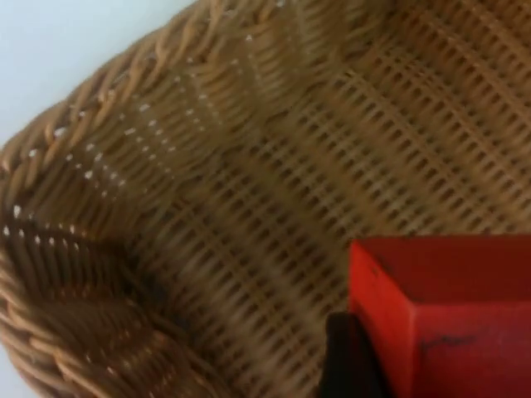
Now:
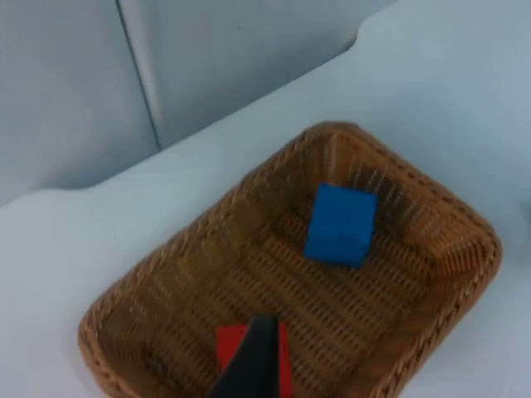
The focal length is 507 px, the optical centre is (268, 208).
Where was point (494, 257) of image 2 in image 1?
out of view
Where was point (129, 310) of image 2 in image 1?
[86, 175]
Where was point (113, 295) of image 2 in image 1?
[42, 139]
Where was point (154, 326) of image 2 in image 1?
[141, 209]
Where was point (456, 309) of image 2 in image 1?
out of view
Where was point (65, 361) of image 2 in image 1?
out of view
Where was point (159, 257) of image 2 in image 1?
[152, 57]
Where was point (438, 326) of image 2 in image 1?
out of view
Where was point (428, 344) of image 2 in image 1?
out of view
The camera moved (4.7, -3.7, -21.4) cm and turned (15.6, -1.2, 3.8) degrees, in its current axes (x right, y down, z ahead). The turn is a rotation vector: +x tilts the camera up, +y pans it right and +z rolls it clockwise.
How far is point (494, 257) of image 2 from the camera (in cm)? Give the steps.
Match in image 1: out of view, so can't triangulate
Depth by eye ~ 39.2 cm
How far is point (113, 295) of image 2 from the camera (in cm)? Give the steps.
Match in image 1: (42, 139)
Lens distortion: small
Corrected for the turn = (42, 139) rotated by (-15.6, 1.2, -3.8) degrees = (54, 293)
Shift in x = 54 - 113 = -59 px
Pixels from centre = 54 - 268 = -214 px
Depth = (focal length * move right - pixels from centre * move ahead) / shift = (507 * 4.7 - (-214) * (-21.4)) / (-59) = (2382.9 - 4579.6) / (-59) = -2196.7 / (-59) = 37.2 cm
